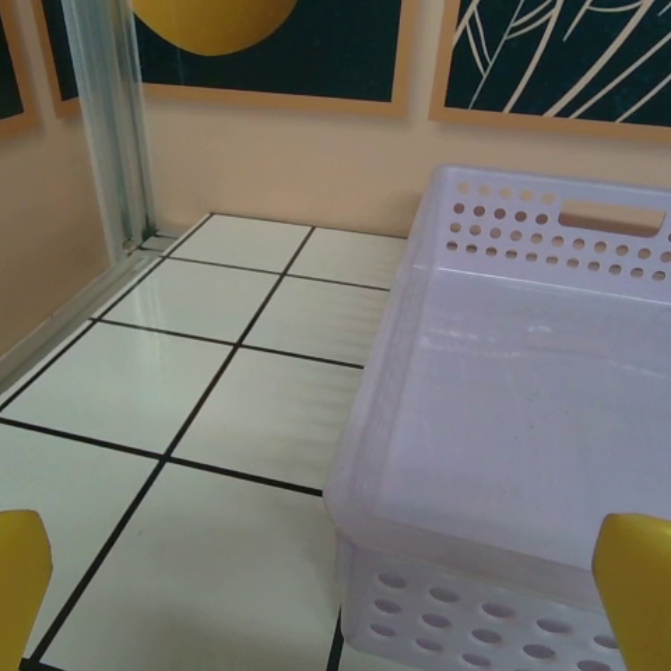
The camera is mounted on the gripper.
Operator: How far away does the white basket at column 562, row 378 sit from the point where this was shot?
Robot: 325mm
Operator: Identify whether the white basket is left or right of the gripper in the image.
Robot: right
